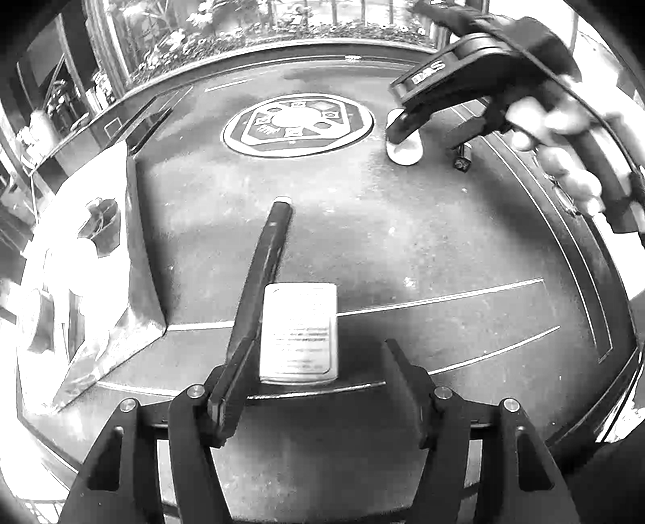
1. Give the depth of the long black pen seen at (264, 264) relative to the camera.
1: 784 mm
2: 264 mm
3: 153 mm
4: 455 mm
3: 153 mm
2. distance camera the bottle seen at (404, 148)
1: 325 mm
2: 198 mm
2: 198 mm
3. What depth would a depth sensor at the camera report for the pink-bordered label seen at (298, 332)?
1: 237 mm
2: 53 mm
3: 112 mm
3: 112 mm
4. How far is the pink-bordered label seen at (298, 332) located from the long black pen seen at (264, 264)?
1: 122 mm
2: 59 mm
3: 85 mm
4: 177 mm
2: 59 mm
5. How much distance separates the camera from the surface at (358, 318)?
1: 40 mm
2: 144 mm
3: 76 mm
2: 144 mm
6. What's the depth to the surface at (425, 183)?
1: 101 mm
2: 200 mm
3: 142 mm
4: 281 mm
2: 200 mm
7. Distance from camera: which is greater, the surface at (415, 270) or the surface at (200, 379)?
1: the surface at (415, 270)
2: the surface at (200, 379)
1: the surface at (415, 270)
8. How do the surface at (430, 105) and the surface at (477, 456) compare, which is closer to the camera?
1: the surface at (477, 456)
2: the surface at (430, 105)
1: the surface at (477, 456)
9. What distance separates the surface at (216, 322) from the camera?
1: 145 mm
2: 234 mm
1: 145 mm
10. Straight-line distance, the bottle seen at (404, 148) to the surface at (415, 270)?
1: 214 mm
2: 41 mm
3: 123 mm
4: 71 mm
3: 123 mm
